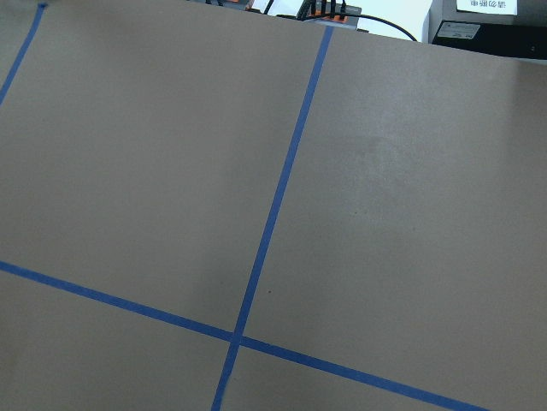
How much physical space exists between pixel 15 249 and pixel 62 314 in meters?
0.102

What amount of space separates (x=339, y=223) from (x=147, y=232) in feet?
0.732

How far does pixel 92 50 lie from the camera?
53.1cm

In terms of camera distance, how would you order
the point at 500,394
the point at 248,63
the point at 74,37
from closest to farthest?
the point at 500,394 → the point at 248,63 → the point at 74,37

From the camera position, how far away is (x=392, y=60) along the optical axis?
489 mm

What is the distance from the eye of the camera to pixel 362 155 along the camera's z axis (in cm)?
46.2

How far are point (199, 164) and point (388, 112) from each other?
236 mm

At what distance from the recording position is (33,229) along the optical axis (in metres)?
0.474

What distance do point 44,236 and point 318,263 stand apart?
32.7 cm

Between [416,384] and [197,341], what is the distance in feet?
0.757

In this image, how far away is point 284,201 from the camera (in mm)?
457

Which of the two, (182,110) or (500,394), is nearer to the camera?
(500,394)

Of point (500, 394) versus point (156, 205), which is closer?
point (500, 394)

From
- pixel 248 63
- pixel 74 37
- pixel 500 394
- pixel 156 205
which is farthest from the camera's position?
pixel 74 37

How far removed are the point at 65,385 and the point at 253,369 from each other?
0.206 meters

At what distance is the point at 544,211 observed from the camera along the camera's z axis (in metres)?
0.429

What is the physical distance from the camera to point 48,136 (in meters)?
0.504

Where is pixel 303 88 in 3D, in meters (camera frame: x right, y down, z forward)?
(0.037, -0.143, 0.490)

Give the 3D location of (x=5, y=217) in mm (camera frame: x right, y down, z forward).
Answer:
(-328, 17, 481)

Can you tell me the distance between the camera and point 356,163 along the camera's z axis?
46.0 cm

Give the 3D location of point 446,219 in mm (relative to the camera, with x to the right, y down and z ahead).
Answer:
(191, 17, 436)

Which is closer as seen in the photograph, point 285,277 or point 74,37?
point 285,277

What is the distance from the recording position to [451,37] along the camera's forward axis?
1.835 feet
